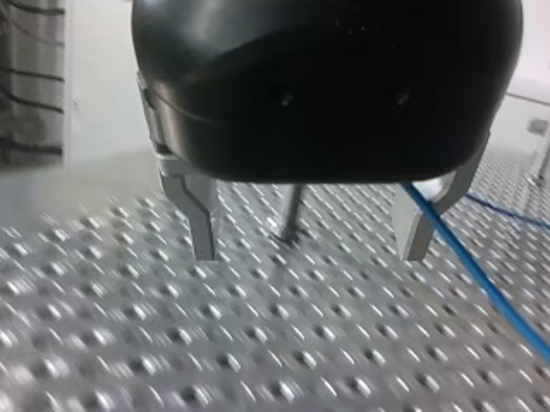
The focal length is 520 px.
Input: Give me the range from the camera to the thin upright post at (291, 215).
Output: Maybe 10.7 in.
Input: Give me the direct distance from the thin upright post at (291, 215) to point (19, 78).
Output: Estimated: 75.0 in.
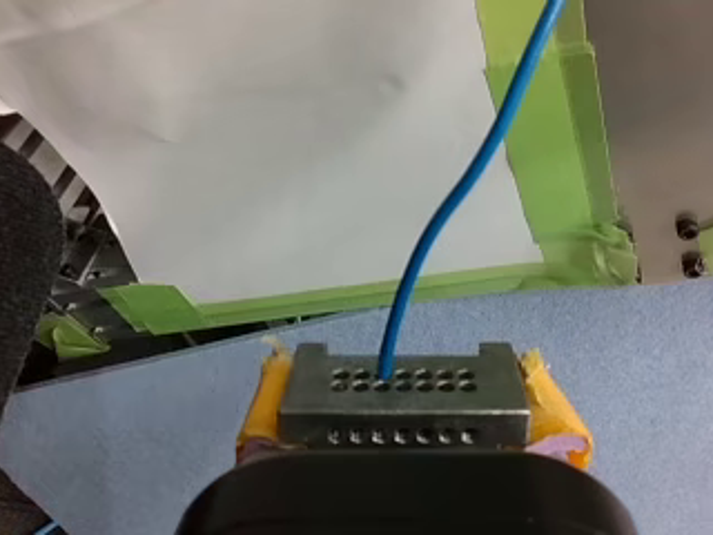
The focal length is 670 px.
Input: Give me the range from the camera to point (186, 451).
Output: Maybe 21.2 in.
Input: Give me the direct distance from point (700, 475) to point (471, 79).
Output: Estimated: 15.2 in.
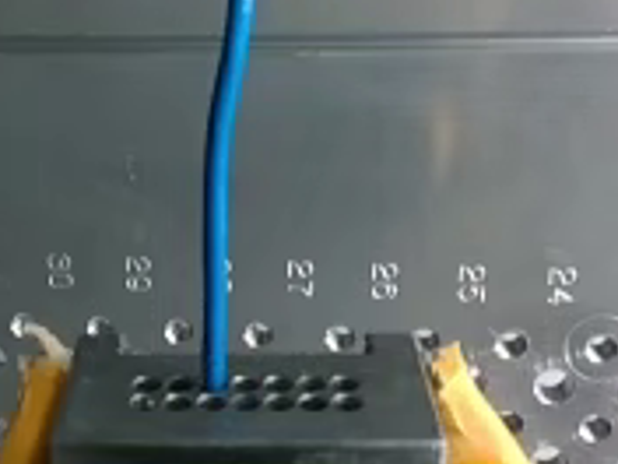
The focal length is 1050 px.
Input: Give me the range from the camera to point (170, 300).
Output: Maybe 10.1 in.
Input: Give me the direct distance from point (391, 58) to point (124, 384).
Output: Estimated: 5.5 in.
